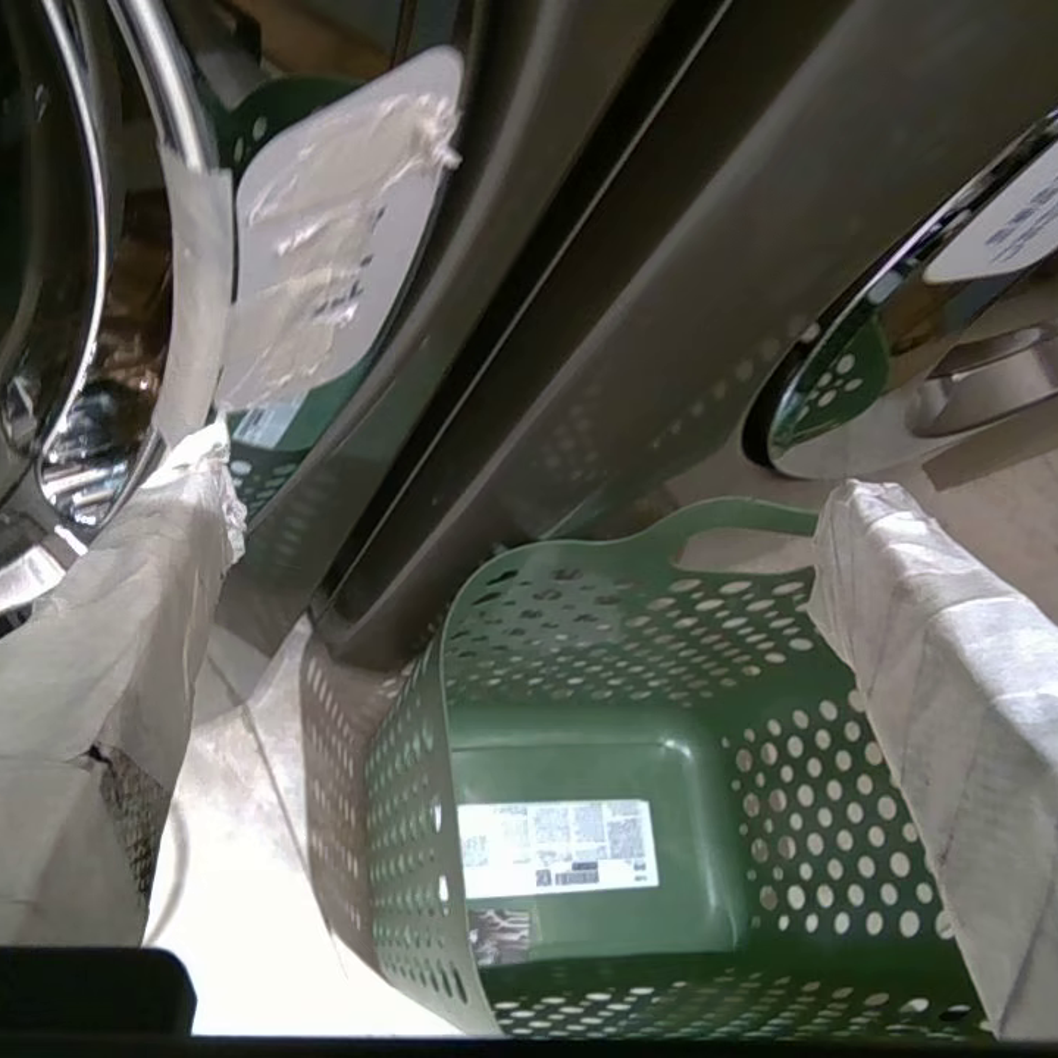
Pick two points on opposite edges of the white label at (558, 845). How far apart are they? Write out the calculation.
Physical span ≈ 7.4 cm
Edges: (555, 800), (562, 894)
Span in the image = √((562 - 555)² + (894 - 800)²) = 94 px
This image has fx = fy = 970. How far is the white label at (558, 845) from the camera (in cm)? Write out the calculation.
Distance from the camera = focal length × physical span / span in the image = 970 × 7.4 / 94 = 76.4 cm
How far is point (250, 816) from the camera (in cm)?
72.9
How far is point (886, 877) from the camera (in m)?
0.64
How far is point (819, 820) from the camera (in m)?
0.70
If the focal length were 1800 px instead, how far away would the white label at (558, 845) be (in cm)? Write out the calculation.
Distance from the camera = focal length × physical span / span in the image = 1800 × 7.4 / 94 = 141.7 cm
